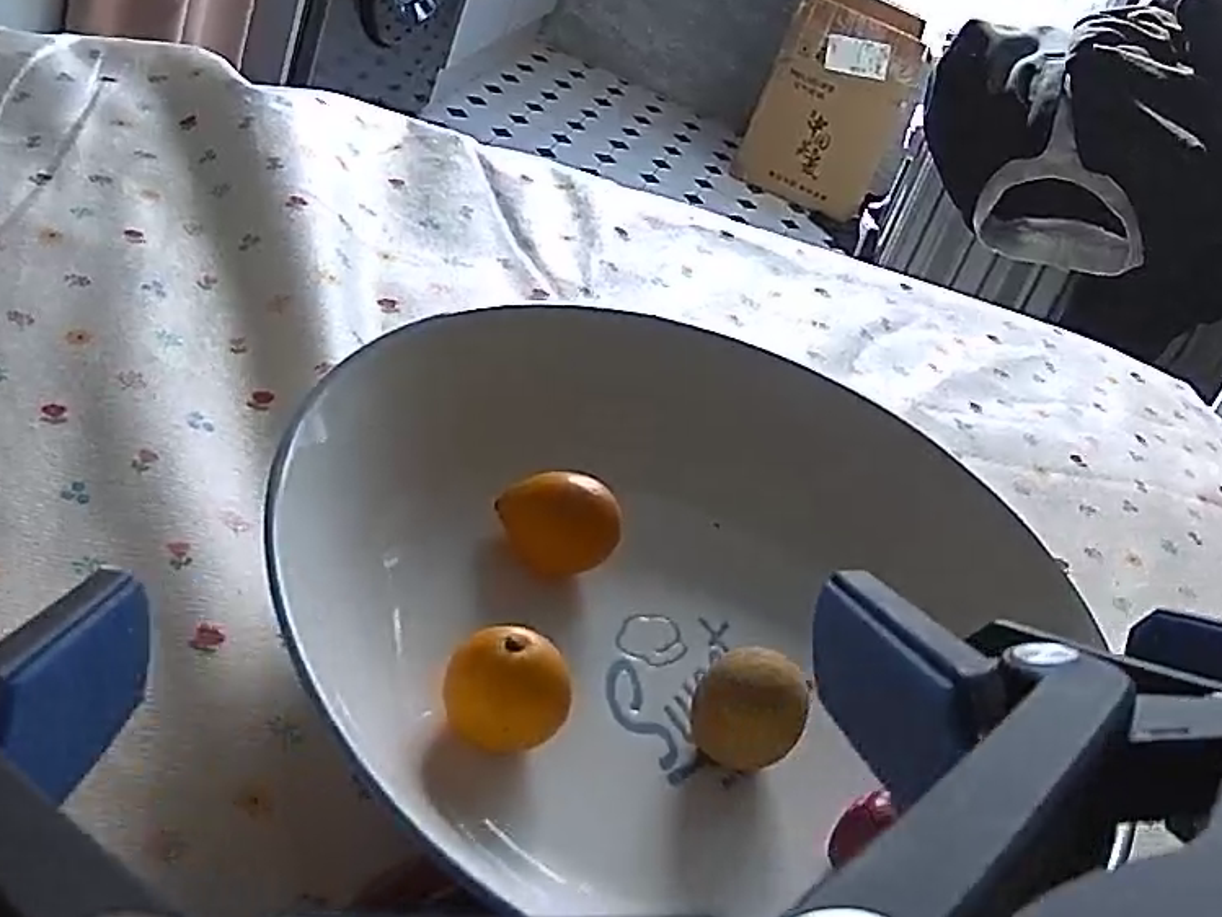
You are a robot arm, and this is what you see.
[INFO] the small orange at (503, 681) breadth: 2.6 centimetres
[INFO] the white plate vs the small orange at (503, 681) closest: the small orange
